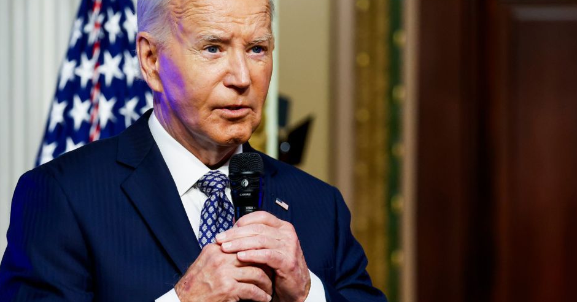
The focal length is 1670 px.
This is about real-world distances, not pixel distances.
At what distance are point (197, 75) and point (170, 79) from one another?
9 cm

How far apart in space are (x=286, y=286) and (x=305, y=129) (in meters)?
4.77

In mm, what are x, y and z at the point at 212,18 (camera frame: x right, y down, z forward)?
(-134, -233, 2929)

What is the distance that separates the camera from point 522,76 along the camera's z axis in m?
8.28

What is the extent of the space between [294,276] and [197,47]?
1.55 feet

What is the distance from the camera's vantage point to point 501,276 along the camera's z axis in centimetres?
824

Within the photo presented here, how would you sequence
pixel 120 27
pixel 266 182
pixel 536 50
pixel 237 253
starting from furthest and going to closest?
pixel 536 50 > pixel 120 27 > pixel 266 182 > pixel 237 253

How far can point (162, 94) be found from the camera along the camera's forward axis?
124 inches

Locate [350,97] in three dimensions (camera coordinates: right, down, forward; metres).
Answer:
(0.31, -0.27, 8.31)

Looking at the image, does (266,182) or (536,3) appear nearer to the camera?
(266,182)

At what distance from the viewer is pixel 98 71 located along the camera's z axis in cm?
535

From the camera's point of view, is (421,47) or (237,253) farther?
(421,47)

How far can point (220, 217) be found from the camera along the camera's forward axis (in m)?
3.03

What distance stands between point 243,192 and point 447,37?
19.1 feet

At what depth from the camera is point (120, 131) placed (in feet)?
17.3

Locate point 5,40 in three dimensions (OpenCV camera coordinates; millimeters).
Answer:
(-941, -370, 5537)

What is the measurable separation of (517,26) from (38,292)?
5824 millimetres

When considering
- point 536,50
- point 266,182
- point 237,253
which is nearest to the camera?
point 237,253

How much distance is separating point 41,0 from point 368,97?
2.97 meters

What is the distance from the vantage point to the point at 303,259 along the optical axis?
2801mm

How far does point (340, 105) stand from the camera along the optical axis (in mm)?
8305

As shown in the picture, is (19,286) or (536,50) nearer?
(19,286)

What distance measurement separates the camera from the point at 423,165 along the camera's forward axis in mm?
8413
